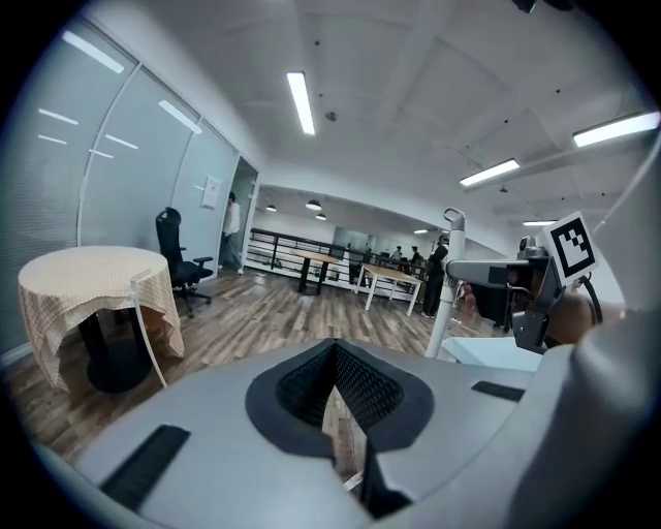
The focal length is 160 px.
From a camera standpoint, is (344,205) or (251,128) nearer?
(251,128)

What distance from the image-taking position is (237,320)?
1.55 metres

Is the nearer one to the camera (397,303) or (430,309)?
(430,309)

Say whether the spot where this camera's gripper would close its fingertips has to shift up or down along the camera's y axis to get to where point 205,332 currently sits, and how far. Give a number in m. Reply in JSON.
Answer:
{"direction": "down", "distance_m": 0.624}

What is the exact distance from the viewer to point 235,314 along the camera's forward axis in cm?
165.3

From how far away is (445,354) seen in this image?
642 mm

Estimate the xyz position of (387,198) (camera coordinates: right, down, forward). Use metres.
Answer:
(1.254, -1.463, 3.343)

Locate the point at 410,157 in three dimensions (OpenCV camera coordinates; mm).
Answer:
(1875, -2551, 3153)

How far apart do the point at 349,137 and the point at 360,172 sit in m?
0.90

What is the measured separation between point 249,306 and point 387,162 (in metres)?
4.01

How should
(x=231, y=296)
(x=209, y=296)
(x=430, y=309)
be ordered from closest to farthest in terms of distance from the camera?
(x=209, y=296) → (x=231, y=296) → (x=430, y=309)

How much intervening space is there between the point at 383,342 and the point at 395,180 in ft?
11.11

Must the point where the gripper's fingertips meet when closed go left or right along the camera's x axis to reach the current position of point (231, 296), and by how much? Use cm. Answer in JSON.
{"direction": "left", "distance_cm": 150.7}

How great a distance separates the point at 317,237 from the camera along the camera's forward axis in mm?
4808

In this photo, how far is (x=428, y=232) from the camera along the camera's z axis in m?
4.55

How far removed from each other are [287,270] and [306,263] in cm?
122.4

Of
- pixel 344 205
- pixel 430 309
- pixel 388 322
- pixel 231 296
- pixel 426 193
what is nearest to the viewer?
pixel 231 296

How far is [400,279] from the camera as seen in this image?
2.70 meters

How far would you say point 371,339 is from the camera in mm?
1839

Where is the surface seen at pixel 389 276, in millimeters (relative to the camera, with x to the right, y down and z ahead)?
(1029, 255, 2740)

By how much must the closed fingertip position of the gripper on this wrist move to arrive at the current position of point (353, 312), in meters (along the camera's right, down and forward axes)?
(0.339, 0.799, 2.456)

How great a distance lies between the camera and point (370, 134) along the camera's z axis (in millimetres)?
2860

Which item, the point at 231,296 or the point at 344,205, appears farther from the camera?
the point at 344,205

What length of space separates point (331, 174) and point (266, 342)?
3465mm

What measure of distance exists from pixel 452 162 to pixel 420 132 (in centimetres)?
129.2

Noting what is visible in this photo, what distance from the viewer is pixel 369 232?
453.7 cm

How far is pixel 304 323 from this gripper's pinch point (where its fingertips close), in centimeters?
195.7
